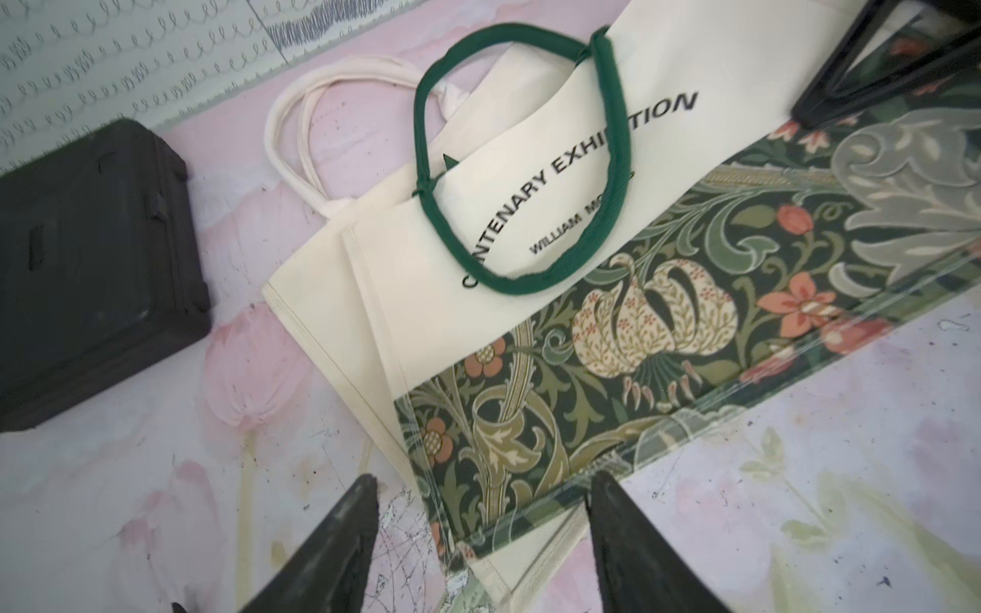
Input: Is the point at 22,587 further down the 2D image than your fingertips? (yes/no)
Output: Yes.
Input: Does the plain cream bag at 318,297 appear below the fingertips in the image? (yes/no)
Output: No.
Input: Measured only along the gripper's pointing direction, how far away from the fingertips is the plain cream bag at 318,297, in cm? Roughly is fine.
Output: 23 centimeters.
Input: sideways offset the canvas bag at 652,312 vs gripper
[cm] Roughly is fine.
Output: Right by 10 centimeters.
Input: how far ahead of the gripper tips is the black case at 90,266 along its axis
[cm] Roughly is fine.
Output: 20 centimeters.
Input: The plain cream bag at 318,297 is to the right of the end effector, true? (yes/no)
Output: No.
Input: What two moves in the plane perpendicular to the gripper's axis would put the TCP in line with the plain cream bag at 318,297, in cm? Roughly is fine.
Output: Left by 16 centimeters, then down by 6 centimeters.
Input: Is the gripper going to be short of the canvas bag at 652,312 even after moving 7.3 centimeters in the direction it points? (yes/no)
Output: Yes.
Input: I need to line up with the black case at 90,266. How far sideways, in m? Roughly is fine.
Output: Left by 0.32 meters.
